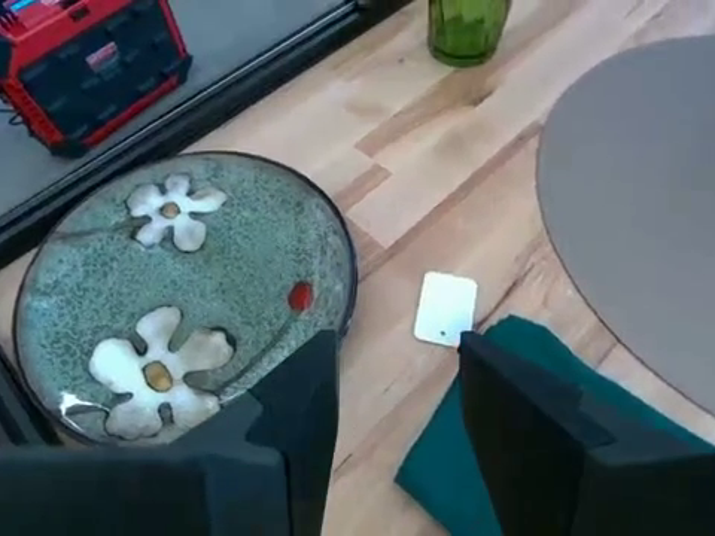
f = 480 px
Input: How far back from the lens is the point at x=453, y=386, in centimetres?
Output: I'd estimate 28cm.
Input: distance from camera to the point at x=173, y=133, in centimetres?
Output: I'd estimate 38cm.
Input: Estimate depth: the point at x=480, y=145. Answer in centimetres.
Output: Estimated at 38cm.
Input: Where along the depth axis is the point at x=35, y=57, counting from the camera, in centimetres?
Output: 123cm or so.
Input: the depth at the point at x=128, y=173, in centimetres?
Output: About 35cm.
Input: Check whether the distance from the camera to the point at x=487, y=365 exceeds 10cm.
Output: no
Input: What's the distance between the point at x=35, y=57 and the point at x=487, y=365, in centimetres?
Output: Estimated: 153cm.
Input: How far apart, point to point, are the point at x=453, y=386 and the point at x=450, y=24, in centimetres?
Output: Close to 30cm.
